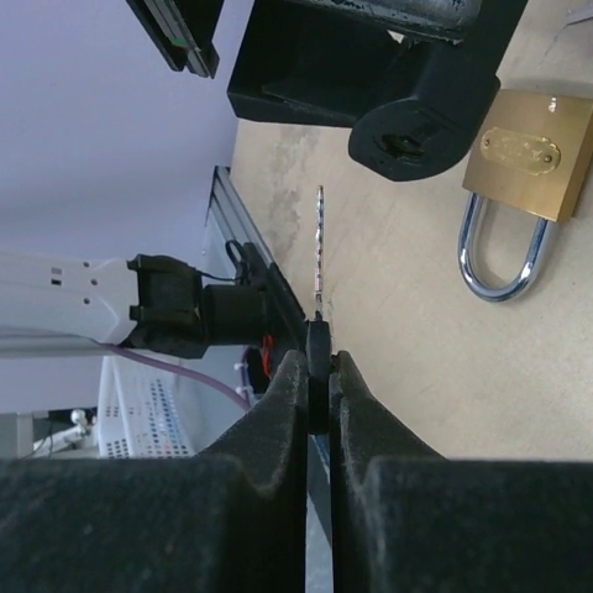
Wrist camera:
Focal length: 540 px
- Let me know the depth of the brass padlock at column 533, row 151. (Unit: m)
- 0.234 m from the camera.
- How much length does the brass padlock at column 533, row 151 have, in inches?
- Probably 3.9 in.
